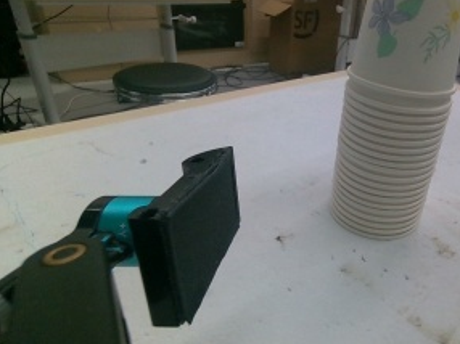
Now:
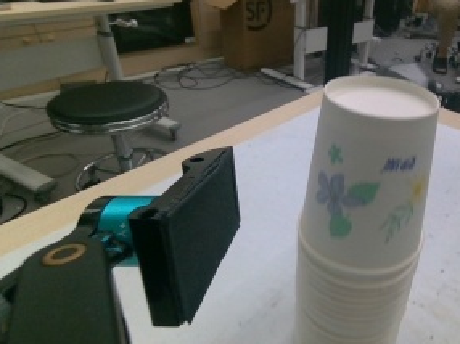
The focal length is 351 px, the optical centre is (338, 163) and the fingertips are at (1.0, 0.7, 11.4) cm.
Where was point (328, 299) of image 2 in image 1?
[370, 128]
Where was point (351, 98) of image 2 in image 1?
out of view
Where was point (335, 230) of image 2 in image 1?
[382, 50]
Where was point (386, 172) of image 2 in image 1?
out of view
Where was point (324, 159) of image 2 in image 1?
out of view
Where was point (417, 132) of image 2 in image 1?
out of view
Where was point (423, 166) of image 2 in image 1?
out of view
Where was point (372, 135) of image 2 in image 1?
out of view
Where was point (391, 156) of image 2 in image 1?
out of view
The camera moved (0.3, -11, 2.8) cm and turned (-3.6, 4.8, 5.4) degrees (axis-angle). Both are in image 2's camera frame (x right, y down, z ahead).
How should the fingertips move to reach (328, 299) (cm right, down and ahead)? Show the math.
Match in image 1: (370, 128)
Lens distortion: small
Corrected for the turn = (370, 128) rotated by (3.6, -4.8, -5.4) degrees = (336, 104)
Shift in y = 104 - 299 = -195 px
Pixels from centre = 104 - 163 = -59 px
Depth = (focal length * move down - pixels from centre * move ahead) / shift = (351 * (-11) - (-59) * 2.8) / (-195) = (-3861 - (-165.2)) / (-195) = -3695.8 / (-195) = 19.0 cm
Right of the camera = (x - centre x) * depth / focal length = (328 - 338) * 19.0 / 351 = -0.5 cm
Down from the camera = (y - centre y) * depth / focal length = (299 - 163) * 19.0 / 351 = 7.4 cm
From the fingertips = (right, down, depth) - fingertips = (-0.5, 7.4, 19.0) - (1.0, 0.7, 11.4) = (-1.5, 6.7, 7.6) cm
Is that point where the fingertips would close? no
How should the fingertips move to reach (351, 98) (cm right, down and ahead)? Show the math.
Match in image 1: out of view, so can't triangulate
Estimated depth ~ 15.1 cm
Right of the camera = (x - centre x) * depth / focal length = (351 - 338) * 15.1 / 351 = 0.6 cm
Down from the camera = (y - centre y) * depth / focal length = (98 - 163) * 15.1 / 351 = -2.8 cm
From the fingertips = (right, down, depth) - fingertips = (0.6, -2.8, 15.1) - (1.0, 0.7, 11.4) = (-0.4, -3.5, 3.7) cm
Is that point where the fingertips would close? no
